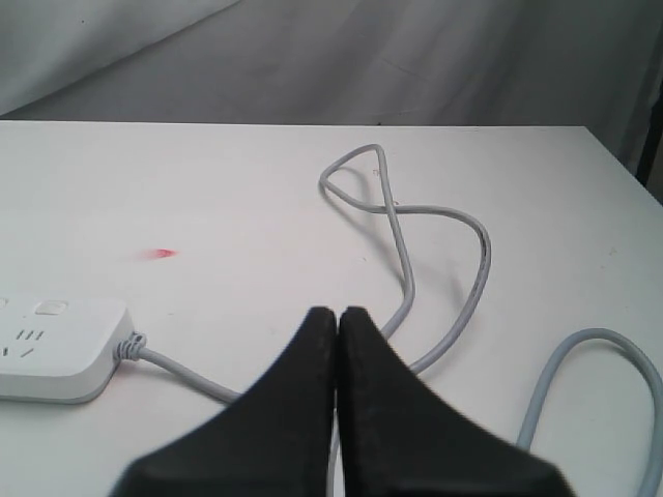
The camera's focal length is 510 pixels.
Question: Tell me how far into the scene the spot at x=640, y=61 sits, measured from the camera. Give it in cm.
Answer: ~88.1 centimetres

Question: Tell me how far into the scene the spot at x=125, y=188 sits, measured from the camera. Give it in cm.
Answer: ~53.0 centimetres

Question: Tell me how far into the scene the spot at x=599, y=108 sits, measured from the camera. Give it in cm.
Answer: ~93.4 centimetres

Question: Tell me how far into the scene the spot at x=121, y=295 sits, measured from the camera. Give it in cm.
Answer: ~39.8 centimetres

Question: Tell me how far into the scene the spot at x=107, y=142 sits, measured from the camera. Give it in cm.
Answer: ~61.9 centimetres

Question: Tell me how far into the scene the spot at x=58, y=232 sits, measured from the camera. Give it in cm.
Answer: ~46.5 centimetres

